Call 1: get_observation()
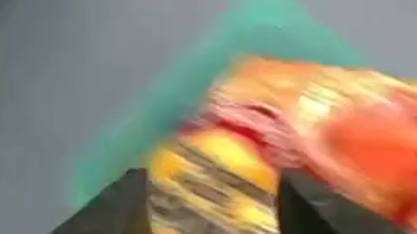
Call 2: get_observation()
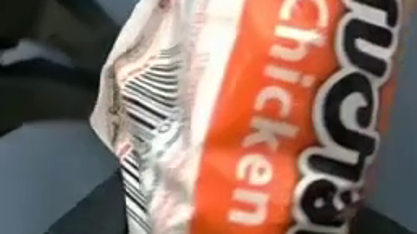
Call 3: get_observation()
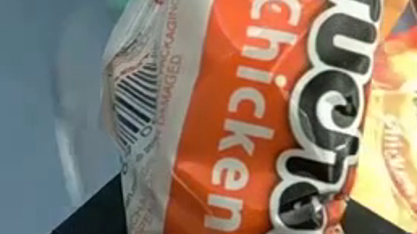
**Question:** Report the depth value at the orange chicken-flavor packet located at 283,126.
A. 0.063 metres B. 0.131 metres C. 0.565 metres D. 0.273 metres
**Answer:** A.

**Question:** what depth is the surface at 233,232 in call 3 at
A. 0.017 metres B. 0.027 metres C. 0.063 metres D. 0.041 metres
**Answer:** C.

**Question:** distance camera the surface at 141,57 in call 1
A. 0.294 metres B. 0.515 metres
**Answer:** A.

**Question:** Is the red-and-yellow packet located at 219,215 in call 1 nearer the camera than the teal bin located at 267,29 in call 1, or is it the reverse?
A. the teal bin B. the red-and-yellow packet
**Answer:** B.

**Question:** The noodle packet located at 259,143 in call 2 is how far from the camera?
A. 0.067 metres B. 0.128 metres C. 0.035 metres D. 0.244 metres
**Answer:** A.

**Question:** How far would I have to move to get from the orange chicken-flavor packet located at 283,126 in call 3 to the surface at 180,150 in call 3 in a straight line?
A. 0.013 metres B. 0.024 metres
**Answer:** A.

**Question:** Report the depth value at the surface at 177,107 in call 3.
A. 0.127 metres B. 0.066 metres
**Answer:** B.

